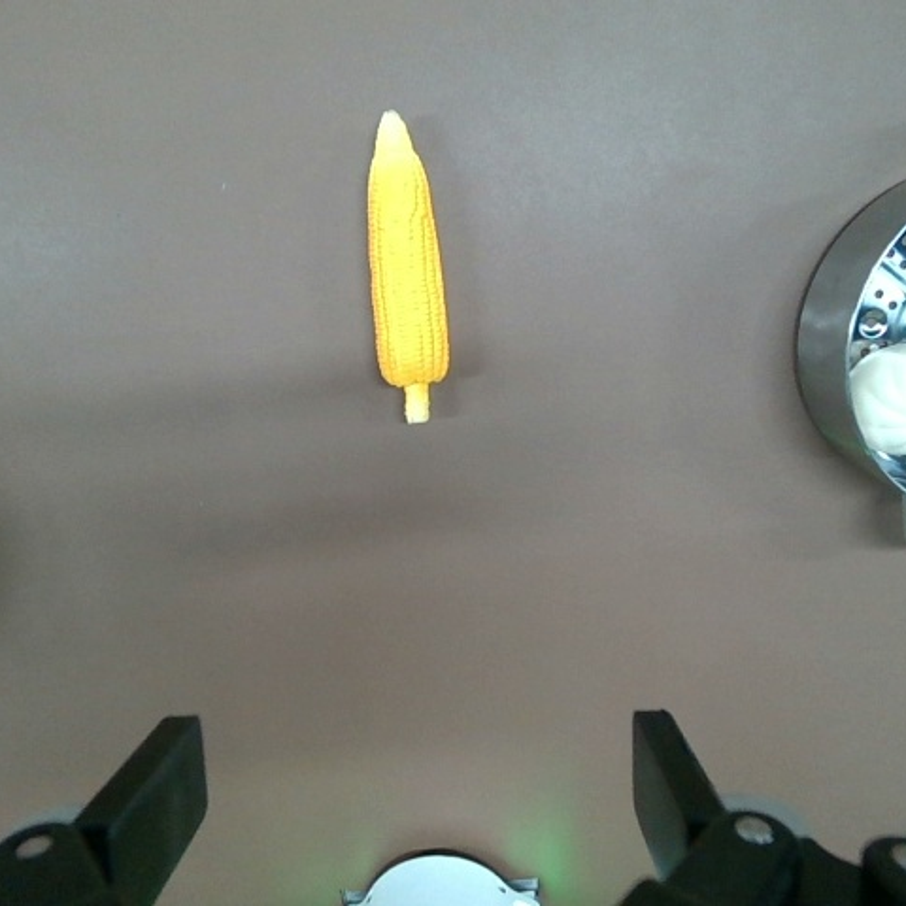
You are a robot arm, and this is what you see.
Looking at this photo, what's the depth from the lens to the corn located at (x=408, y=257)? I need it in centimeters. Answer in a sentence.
Looking through the camera, the corn located at (x=408, y=257) is about 48.7 cm away.
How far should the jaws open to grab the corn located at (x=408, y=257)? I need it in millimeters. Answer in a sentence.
The width of the corn located at (x=408, y=257) is 49 mm.
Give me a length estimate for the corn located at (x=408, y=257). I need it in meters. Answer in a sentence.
Taking its longest dimension, the corn located at (x=408, y=257) measures about 0.210 m.
